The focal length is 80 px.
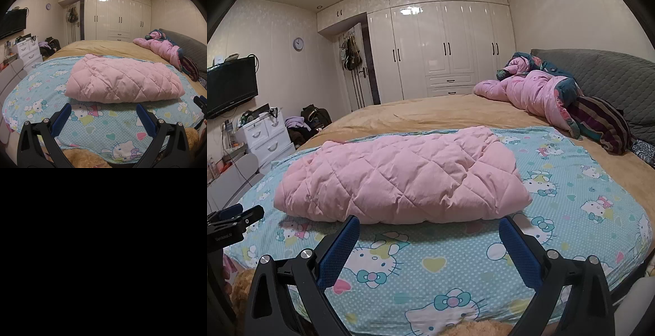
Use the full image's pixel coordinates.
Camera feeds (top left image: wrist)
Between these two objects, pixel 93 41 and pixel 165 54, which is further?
pixel 93 41

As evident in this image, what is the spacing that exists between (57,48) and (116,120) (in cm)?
221.7

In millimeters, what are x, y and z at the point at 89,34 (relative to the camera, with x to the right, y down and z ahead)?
(-468, -1598, 2326)

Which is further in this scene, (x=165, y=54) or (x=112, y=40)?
(x=112, y=40)

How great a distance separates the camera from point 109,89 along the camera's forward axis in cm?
24.9

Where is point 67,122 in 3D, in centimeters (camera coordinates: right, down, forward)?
(-11.5, 12.8, 21.5)

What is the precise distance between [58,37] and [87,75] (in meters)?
3.048

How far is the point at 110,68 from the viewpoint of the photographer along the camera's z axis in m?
0.292

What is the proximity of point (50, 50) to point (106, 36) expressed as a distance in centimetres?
183.6

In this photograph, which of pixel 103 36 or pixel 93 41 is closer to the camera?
pixel 93 41

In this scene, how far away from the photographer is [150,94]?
24.8 centimetres

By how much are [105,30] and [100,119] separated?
8.944 ft

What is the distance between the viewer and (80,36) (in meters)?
2.465

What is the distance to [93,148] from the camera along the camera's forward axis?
0.526 ft

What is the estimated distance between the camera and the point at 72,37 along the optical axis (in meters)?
2.681

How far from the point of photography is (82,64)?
321 mm

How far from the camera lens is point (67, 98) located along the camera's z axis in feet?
0.957
